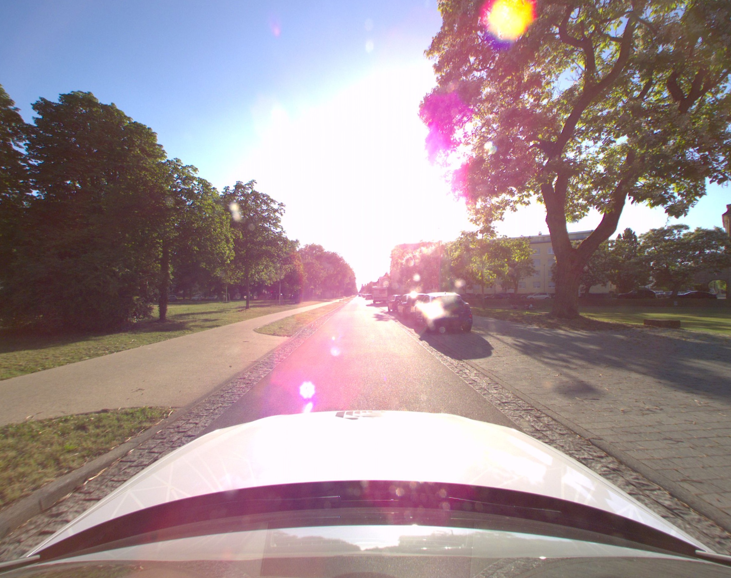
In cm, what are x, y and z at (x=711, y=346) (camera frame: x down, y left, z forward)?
(133, -797, 735)

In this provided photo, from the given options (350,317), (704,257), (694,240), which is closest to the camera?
(350,317)

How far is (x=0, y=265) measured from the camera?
2421cm

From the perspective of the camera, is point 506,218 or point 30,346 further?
point 506,218

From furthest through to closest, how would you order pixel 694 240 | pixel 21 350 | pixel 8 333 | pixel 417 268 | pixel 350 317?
pixel 694 240, pixel 417 268, pixel 350 317, pixel 8 333, pixel 21 350

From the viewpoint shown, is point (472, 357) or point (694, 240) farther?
point (694, 240)

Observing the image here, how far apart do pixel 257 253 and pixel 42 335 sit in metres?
13.3

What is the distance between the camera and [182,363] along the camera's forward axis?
22.1 feet

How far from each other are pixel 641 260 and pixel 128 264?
56.5 metres

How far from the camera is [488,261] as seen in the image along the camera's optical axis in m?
22.5

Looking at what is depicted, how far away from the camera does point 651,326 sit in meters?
10.8

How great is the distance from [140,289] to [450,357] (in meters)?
10.2

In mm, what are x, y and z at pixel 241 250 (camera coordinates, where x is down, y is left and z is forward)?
(-2729, 8888, 21801)

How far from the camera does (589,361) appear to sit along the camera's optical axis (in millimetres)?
6468

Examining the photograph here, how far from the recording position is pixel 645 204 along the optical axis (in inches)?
392

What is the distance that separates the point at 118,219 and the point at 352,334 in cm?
945

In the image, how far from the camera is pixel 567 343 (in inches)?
330

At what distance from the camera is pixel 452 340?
394 inches

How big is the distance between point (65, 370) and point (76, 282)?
480 cm

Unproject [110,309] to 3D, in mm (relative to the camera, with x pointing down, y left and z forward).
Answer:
(625, 8006, 9395)

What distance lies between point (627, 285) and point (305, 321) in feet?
293

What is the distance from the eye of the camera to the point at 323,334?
1185 cm

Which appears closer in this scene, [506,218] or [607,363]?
[607,363]
